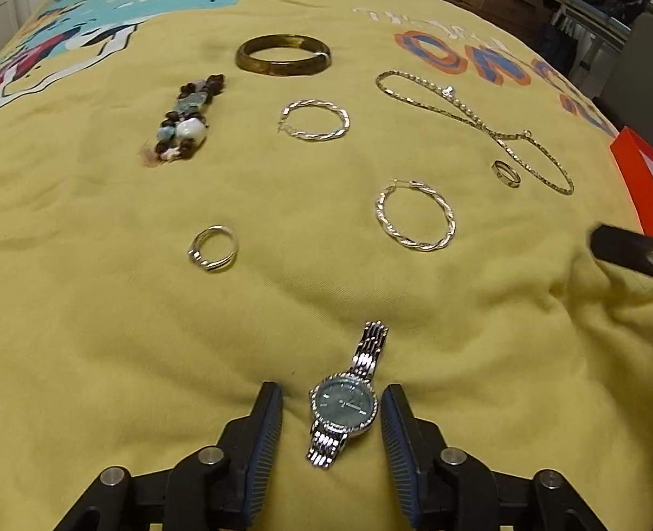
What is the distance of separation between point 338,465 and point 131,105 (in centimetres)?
24.4

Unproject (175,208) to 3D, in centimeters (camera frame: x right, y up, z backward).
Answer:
(-6.9, 2.7, -14.1)

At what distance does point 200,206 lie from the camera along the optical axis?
0.467ft

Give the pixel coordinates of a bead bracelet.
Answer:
(186, 119)

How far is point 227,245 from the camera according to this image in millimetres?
133

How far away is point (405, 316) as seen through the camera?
0.124 m

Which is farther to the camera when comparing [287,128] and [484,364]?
[287,128]

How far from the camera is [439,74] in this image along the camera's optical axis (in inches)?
10.09

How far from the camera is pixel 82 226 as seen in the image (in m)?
0.130

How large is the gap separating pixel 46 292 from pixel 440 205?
0.631ft

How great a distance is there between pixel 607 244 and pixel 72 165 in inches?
11.48

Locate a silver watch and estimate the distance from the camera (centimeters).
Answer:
(344, 407), 10.0 centimeters

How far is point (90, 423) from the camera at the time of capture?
0.089 metres

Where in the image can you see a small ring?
[506,173]

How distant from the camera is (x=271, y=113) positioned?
0.184 meters

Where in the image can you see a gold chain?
(476, 122)

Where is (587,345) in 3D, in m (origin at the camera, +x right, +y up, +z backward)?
(0.136, -0.037, -0.131)

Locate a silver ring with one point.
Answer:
[212, 255]

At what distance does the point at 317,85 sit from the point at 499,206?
14.3 cm

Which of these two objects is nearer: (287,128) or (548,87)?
(287,128)

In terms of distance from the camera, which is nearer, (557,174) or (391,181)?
(391,181)

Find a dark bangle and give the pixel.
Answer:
(282, 54)

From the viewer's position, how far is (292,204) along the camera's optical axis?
0.483ft
